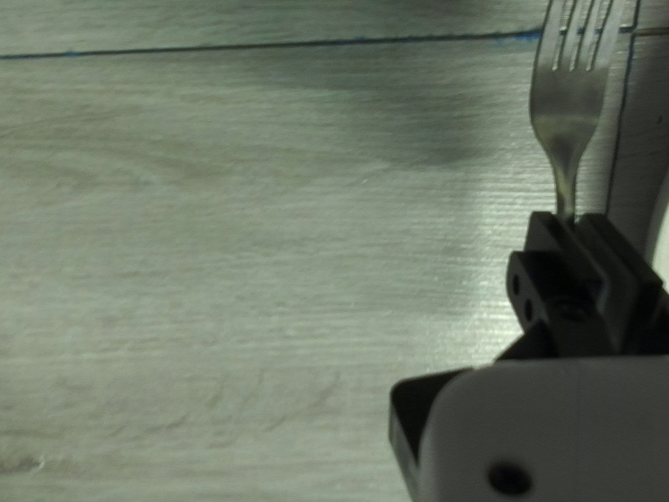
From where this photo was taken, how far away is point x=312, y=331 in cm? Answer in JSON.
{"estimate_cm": 23.2}
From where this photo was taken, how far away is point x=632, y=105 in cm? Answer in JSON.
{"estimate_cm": 18.5}
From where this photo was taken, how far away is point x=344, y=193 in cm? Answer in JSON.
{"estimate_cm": 20.5}
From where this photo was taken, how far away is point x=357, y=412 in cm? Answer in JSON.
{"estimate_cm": 25.0}
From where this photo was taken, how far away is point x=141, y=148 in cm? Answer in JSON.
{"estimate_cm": 20.2}
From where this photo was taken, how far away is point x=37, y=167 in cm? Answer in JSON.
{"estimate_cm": 20.7}
